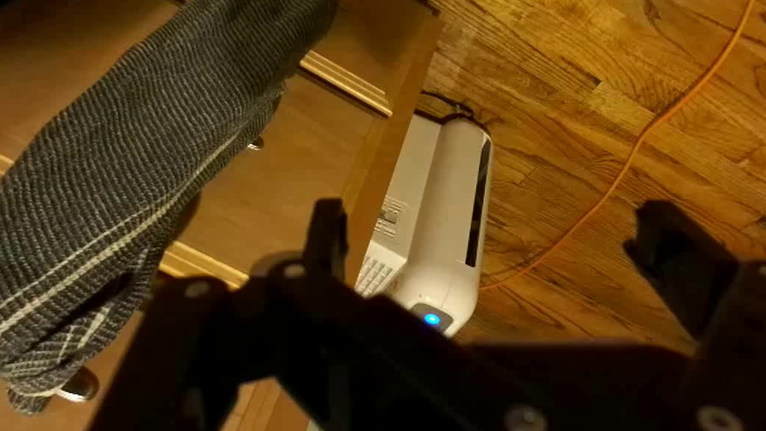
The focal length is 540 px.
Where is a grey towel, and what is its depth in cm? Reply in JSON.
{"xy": [34, 283], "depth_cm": 28.5}
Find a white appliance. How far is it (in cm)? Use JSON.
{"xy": [423, 255], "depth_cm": 82.2}
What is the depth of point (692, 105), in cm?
103.8
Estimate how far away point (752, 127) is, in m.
1.05
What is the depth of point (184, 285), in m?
0.11
